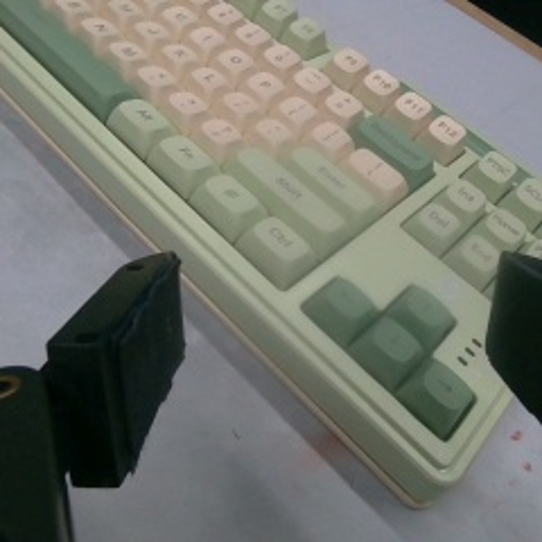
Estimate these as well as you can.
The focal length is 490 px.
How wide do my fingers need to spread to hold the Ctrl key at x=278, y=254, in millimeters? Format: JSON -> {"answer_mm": 22}
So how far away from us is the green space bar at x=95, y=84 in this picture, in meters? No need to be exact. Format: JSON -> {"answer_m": 0.18}
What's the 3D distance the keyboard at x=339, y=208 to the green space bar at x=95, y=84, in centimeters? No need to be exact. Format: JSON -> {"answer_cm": 10}
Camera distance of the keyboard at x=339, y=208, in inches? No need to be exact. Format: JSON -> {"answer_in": 7}
